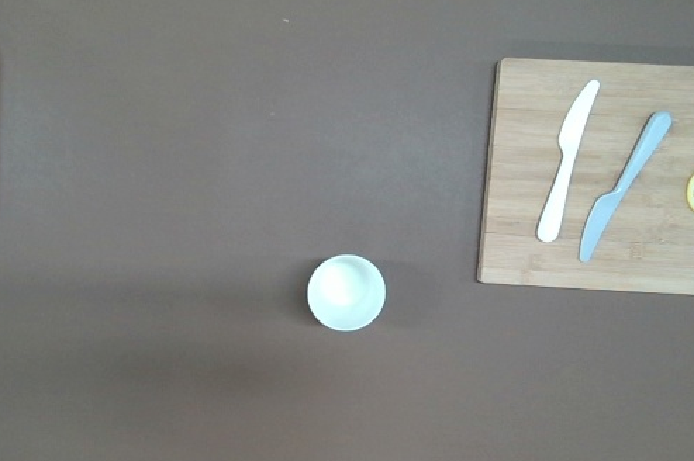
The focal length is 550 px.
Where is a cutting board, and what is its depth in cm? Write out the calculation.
Position in the image: (656, 248)
Edges: (618, 289), (629, 63)
Size in pixels = √((629 − 618)² + (289 − 63)²) = 226 px
Actual size ≈ 24.2 cm
Depth = focal length × actual size / size in pixels = 550 × 24.2 / 226 = 58.9 cm
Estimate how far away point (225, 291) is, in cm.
62.4
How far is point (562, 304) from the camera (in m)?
0.615
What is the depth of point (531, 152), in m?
0.585
